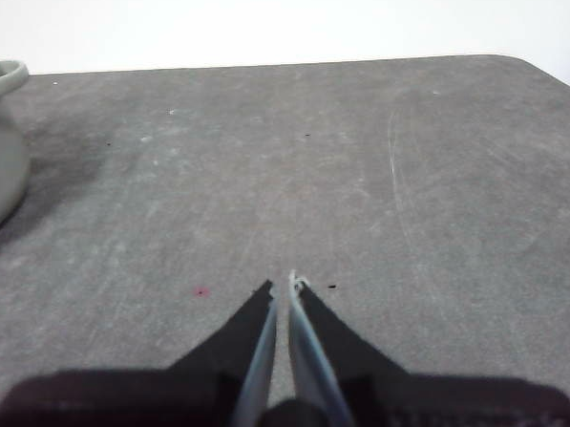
**Question:** Let me know the depth of the point at (281,156). Use millimeters. Answer in a sentence.
**Answer:** The distance between the lens and the point at (281,156) is 450 mm.

**Question:** Let me know the depth of the point at (350,114). Use millimeters. Answer in a sentence.
**Answer:** The distance between the lens and the point at (350,114) is 536 mm.

**Question:** Let me know the depth of the point at (533,113). Use millimeters. Answer in a sentence.
**Answer:** The distance between the lens and the point at (533,113) is 516 mm.

**Question:** Let me know the depth of the point at (3,204). Use millimeters. Answer in a sentence.
**Answer:** The distance between the lens and the point at (3,204) is 337 mm.

**Question:** Let me know the depth of the point at (334,408). Use millimeters. Answer in a sentence.
**Answer:** The distance between the lens and the point at (334,408) is 75 mm.

**Question:** Let me know the depth of the point at (405,90). Use millimeters. Answer in a sentence.
**Answer:** The distance between the lens and the point at (405,90) is 599 mm.

